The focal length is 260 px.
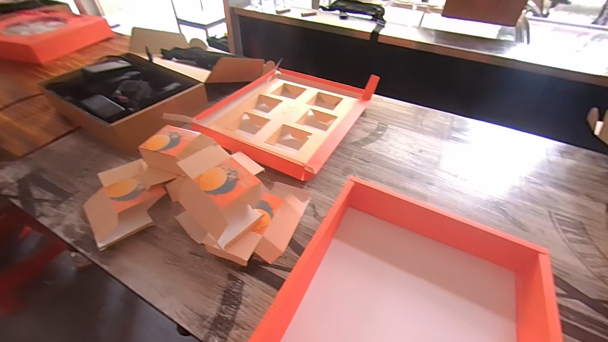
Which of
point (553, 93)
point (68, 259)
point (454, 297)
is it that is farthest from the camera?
point (68, 259)

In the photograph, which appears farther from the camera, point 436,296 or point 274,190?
point 274,190

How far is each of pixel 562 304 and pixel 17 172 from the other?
104.7 cm

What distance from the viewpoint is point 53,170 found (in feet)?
1.841

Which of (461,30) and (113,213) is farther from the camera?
(461,30)

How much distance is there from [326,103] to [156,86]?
519 millimetres

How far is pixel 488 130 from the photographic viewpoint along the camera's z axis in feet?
2.395

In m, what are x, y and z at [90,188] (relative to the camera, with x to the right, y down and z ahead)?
(-0.450, 0.038, 0.547)

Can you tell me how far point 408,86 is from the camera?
119.2 centimetres

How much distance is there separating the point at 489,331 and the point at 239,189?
0.443 m

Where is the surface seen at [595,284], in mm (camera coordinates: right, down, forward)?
(476, 185, 425)

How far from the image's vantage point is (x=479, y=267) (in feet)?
1.475

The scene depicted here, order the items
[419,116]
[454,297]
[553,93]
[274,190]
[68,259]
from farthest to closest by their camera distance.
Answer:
[68,259]
[553,93]
[419,116]
[274,190]
[454,297]

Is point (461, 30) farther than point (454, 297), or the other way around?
point (461, 30)

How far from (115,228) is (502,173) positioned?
800mm

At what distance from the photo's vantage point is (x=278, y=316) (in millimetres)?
340

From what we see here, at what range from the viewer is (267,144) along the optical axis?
0.621m

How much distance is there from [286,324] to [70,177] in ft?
1.791

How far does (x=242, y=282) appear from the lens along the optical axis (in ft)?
1.346

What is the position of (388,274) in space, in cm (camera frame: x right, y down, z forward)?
(15.0, 18.5, 46.2)

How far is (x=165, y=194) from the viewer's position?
20.15 inches

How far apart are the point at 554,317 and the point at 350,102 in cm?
60.5

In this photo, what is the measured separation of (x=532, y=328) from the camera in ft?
1.119
